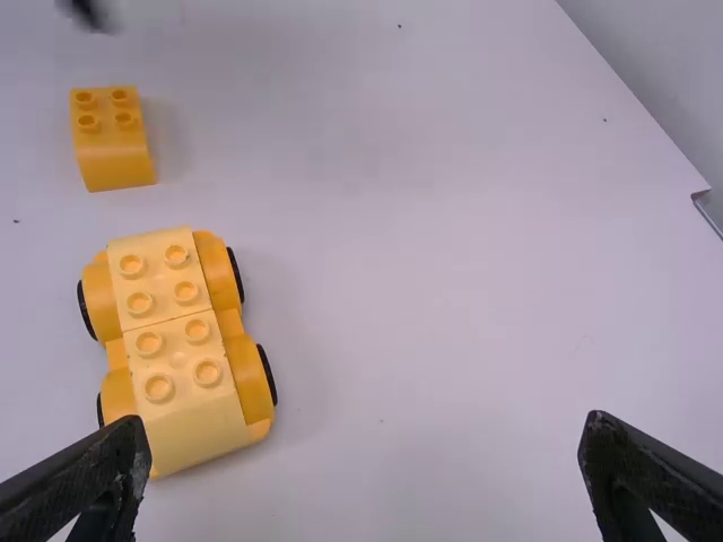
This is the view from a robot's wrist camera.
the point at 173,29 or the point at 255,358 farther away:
The point at 173,29.
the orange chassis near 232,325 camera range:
178 mm.
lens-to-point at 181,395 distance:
147 mm.
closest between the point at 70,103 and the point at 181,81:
The point at 70,103.
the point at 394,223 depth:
248 mm.
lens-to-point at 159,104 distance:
252 mm.
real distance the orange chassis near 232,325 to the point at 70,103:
143 mm.
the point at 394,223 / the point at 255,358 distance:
118 mm.
